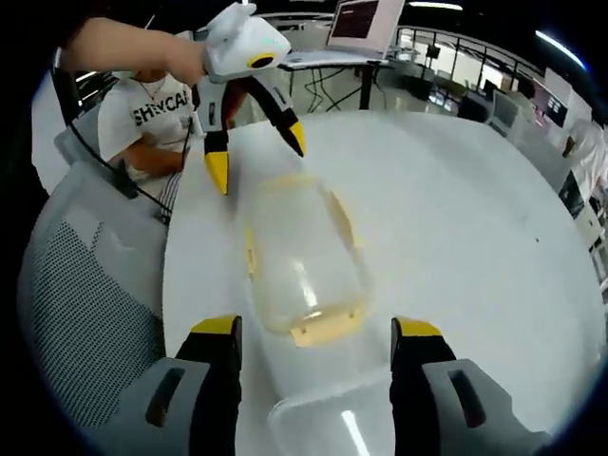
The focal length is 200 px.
pixel <370, 169> depth (from camera) ... 29.6 cm
yellow latch in frame ... yes
container position in the image ... <304, 261>
camera range to pixel <432, 263> ... 19.6 cm
